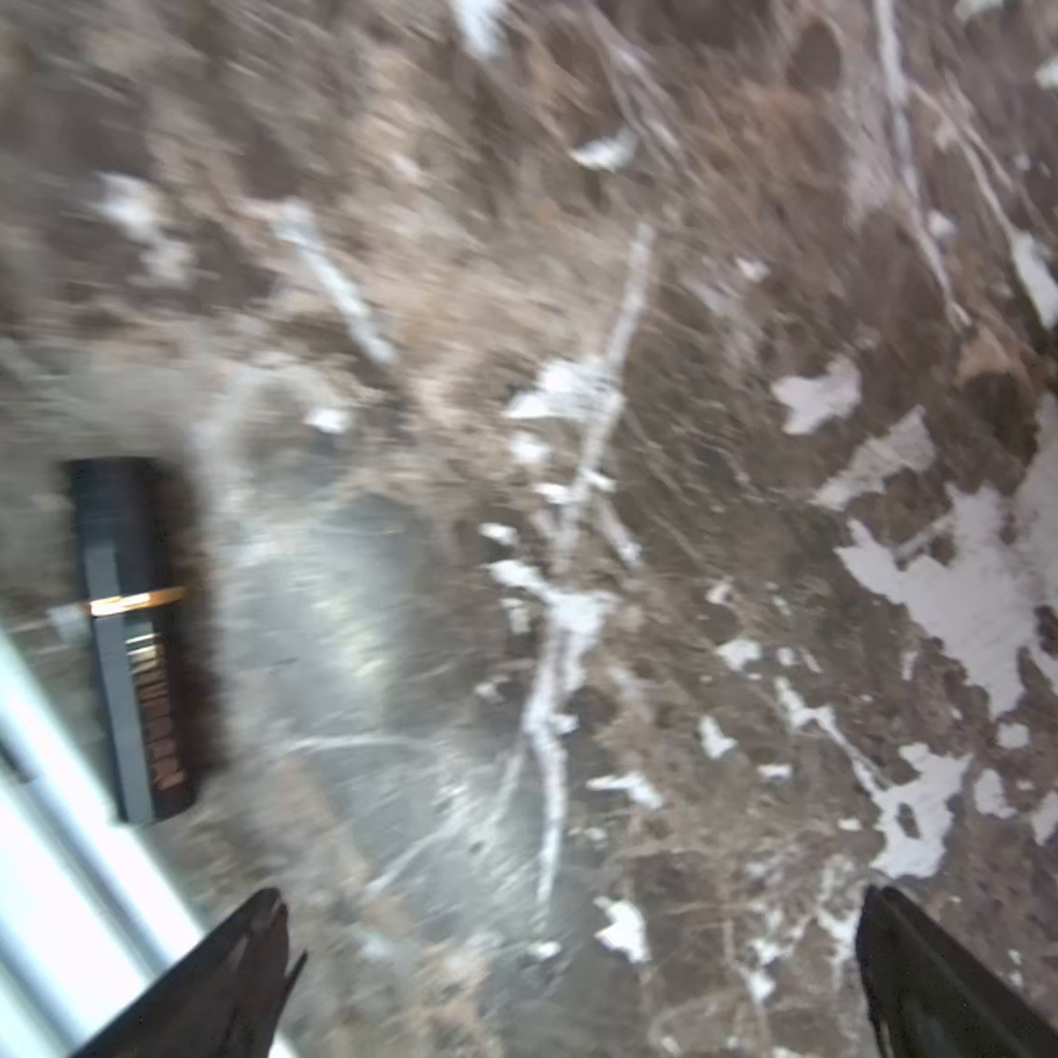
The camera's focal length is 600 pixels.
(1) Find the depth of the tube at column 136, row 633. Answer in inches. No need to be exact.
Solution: 6 inches
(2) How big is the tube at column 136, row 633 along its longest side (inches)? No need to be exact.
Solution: 3 inches
